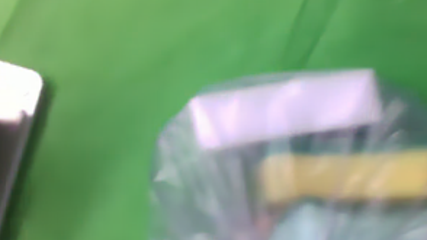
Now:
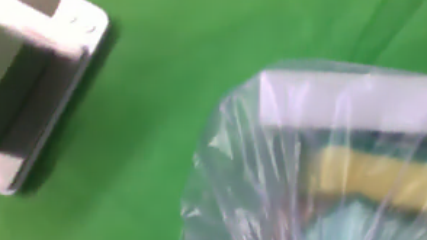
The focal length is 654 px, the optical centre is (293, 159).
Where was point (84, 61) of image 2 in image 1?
[26, 125]
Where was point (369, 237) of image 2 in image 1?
[325, 234]
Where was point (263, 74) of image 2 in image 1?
[194, 101]
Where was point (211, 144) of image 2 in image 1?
[158, 179]
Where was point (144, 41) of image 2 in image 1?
[81, 93]
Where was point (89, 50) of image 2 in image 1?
[28, 112]
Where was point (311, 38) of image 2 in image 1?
[241, 57]
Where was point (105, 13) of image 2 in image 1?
[38, 74]
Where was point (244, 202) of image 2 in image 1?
[202, 227]
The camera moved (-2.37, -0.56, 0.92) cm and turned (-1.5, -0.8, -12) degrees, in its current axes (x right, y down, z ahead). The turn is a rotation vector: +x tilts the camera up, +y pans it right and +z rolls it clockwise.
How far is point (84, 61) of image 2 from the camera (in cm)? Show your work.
Same point in image 1: (26, 125)
Lens distortion: small
Corrected for the turn = (26, 125) rotated by (1.5, 0.8, 12) degrees = (50, 54)
Shift in x = 50 - 84 = -34 px
Pixels from centre = 50 - 293 = -243 px
Depth = (focal length * move right - pixels from centre * move ahead) / shift = (654 * (-2.37) - (-243) * 0.92) / (-34) = (-1549.98 - (-223.56)) / (-34) = -1326.42 / (-34) = 39.0 cm
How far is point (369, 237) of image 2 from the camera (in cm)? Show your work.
Same point in image 1: (325, 234)
Lens distortion: small
Corrected for the turn = (325, 234) rotated by (1.5, 0.8, 12) degrees = (320, 223)
Shift in x = 320 - 369 = -49 px
Pixels from centre = 320 - 293 = 27 px
Depth = (focal length * move right - pixels from centre * move ahead) / shift = (654 * (-2.37) - 27 * 0.92) / (-49) = (-1549.98 - 24.84) / (-49) = -1574.82 / (-49) = 32.1 cm
